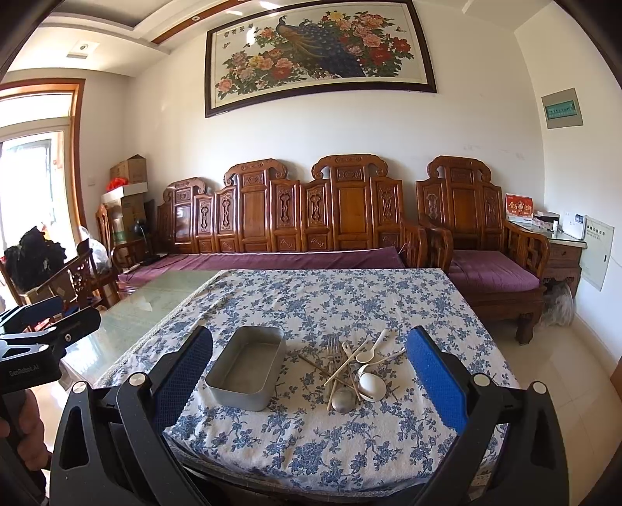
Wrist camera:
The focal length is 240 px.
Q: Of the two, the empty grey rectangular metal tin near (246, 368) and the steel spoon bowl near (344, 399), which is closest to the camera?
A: The steel spoon bowl sits closer.
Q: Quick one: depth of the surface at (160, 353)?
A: It's about 52.6 centimeters away.
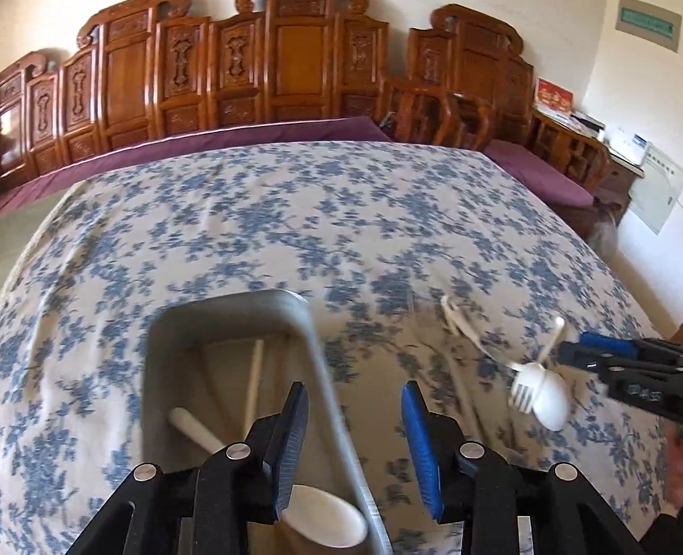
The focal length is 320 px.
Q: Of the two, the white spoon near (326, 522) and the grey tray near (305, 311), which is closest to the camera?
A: The white spoon sits closer.
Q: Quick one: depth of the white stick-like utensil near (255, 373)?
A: It's about 23.5 centimeters away.
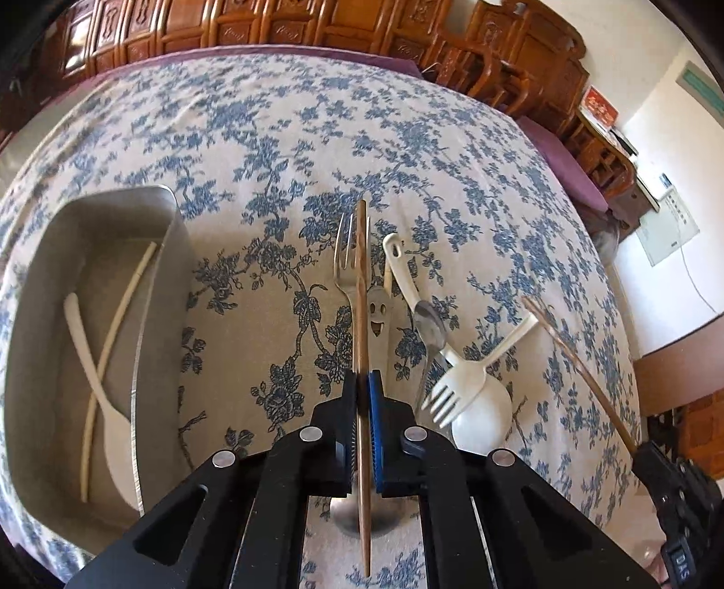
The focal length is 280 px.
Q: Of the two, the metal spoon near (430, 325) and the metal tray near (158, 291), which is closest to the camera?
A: The metal tray sits closer.
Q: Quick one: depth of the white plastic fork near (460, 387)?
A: It's about 15.9 centimeters away.
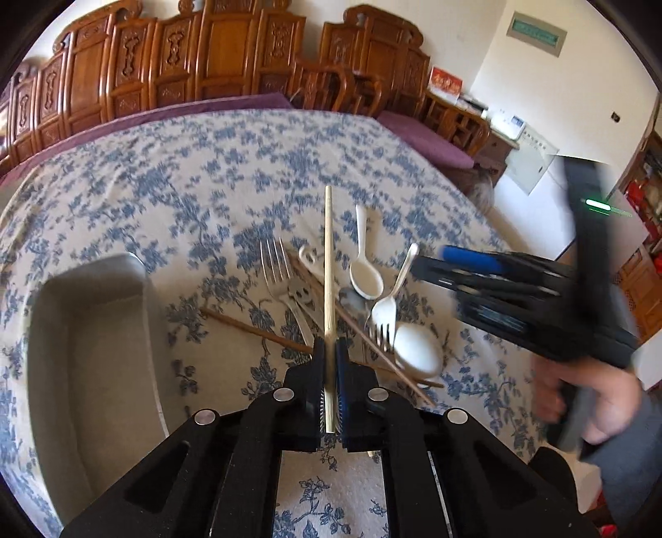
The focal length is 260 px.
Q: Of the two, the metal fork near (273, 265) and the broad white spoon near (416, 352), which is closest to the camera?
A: The broad white spoon sits closer.
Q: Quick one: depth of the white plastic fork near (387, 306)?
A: It's about 21.3 centimeters away.
